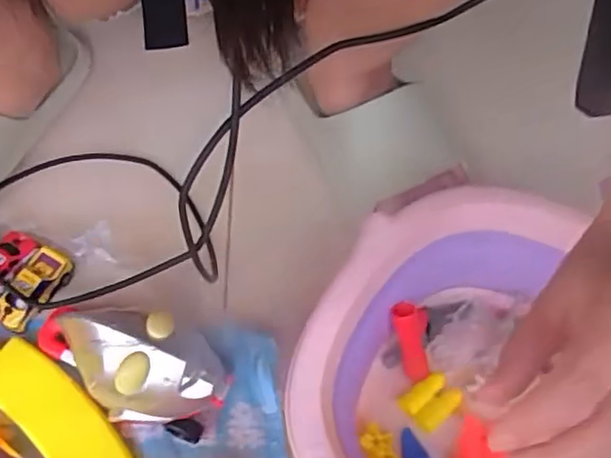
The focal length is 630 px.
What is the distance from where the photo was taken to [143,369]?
0.380 meters

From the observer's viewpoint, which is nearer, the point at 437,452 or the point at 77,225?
the point at 437,452

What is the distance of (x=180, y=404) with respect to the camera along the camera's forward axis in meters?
0.390

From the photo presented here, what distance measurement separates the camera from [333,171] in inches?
21.05

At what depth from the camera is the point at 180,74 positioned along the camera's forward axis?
25.03 inches

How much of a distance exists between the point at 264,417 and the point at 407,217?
0.566 feet

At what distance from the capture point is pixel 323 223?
524mm

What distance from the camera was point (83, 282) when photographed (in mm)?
486

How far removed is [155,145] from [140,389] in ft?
1.013

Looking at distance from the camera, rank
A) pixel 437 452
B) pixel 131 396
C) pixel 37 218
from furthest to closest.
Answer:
pixel 37 218 → pixel 437 452 → pixel 131 396

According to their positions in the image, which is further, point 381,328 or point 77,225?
point 77,225

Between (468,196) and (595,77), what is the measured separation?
11.9cm

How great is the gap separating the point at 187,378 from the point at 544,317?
0.212 m

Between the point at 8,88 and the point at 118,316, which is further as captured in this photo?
the point at 8,88

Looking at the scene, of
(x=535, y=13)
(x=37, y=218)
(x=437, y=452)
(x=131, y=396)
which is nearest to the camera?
(x=131, y=396)

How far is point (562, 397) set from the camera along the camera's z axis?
239 millimetres

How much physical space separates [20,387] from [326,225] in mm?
269

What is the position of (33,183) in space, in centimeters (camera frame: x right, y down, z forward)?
(-22.9, -3.7, 51.0)

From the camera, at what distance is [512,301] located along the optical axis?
1.608 feet

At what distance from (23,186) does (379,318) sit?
1.012 feet

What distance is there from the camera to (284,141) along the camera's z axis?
553 mm

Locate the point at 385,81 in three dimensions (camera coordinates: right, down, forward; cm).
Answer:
(6.1, -11.6, 52.6)

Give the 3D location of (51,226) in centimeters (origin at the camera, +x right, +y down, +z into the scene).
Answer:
(-21.0, -0.2, 50.0)
